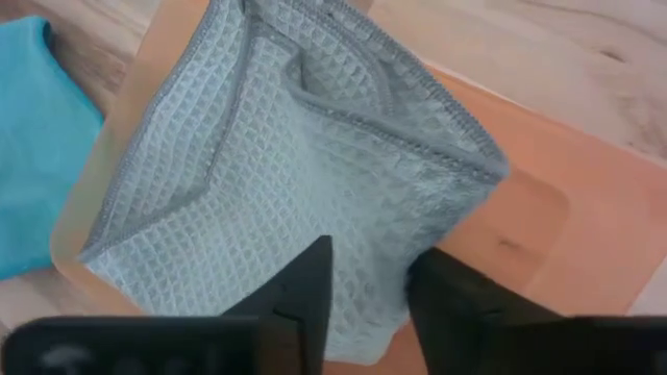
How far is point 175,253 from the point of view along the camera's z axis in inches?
7.02

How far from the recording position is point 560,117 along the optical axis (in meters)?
0.189

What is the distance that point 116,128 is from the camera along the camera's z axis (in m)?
0.190

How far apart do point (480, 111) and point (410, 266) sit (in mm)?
142

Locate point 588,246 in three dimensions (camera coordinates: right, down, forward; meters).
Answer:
(0.138, 0.031, 0.182)

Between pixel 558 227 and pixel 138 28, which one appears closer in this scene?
pixel 558 227

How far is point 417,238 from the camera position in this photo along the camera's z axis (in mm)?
92

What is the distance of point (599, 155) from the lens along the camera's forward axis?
18.3 cm

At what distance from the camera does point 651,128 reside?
0.177 meters

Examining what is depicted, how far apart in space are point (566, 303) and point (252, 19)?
22.5 cm

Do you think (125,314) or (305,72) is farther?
(125,314)

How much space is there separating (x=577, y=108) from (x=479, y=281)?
0.168 m

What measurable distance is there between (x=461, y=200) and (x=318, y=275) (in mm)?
41

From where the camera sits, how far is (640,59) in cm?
18.0

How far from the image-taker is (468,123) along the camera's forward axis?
0.101 m

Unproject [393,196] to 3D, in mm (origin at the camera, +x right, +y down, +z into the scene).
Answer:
(17, 2, 97)

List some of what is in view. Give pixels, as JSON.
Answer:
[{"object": "towel", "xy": [302, 156]}]

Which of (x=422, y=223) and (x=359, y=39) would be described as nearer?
(x=422, y=223)
